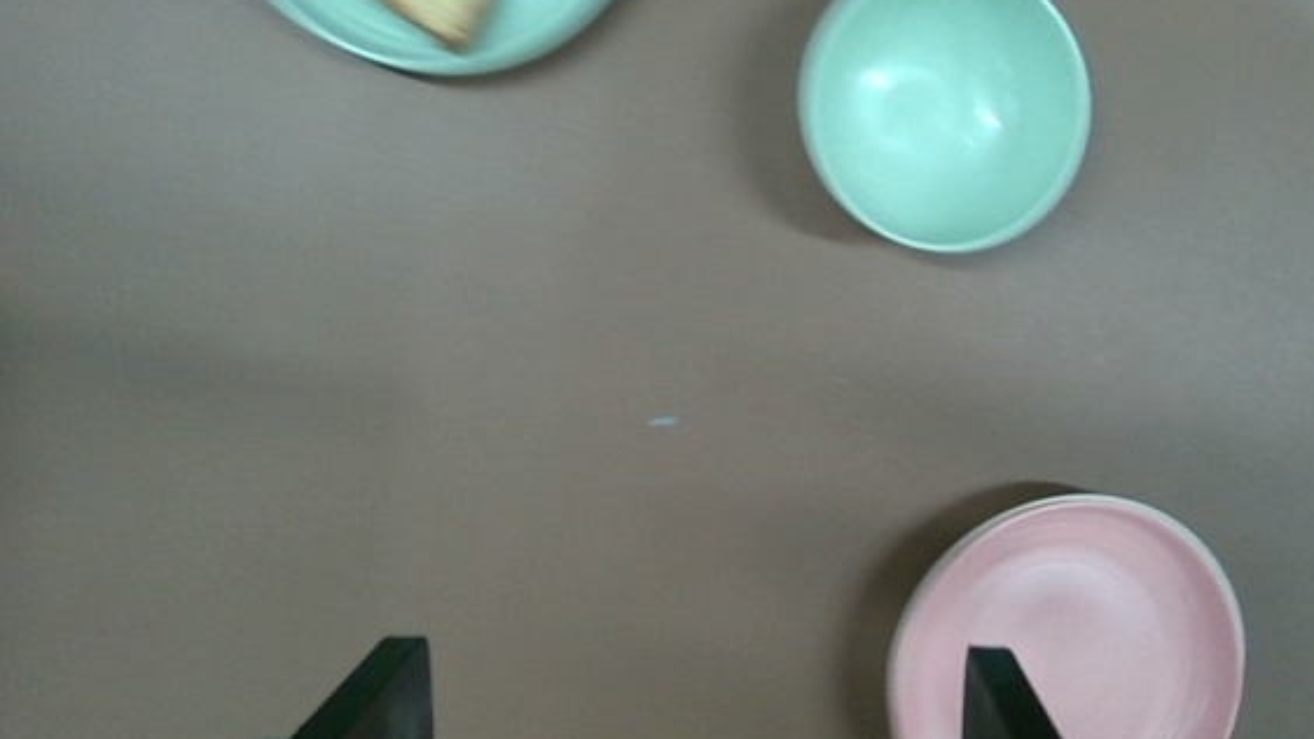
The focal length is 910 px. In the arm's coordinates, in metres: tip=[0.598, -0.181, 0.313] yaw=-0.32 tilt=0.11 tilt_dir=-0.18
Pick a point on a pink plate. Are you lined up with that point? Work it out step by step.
Pink plate: pixel (1114, 609)
Going straight down, the gripper lands at: (674, 428)
Offset right in the image ~ 0.239 m
Offset up in the image ~ -0.107 m
Image right, in the arm's axes = (cos(yaw), sin(yaw)) = (cos(-0.32), sin(-0.32)) = (0.949, -0.315)
Image up, in the arm's axes = (-sin(yaw), cos(yaw)) = (0.315, 0.949)
Move = offset right * image right + offset up * image up = 0.239 * (0.949, -0.315) + (-0.107) * (0.315, 0.949) = (0.193, -0.177) m
New position = tip + move = (0.598, -0.181) + (0.193, -0.177) = (0.791, -0.358) m
Distance to move = sqrt(0.193**2 + (-0.177)**2) = 0.262 m
Lined up (within 0.02 m)? 0.262 >= 0.02, so no
